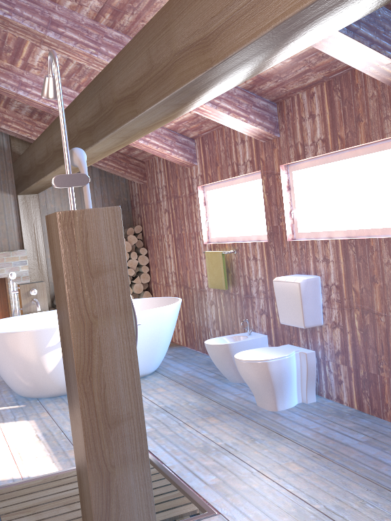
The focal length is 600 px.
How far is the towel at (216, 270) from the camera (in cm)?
569.5
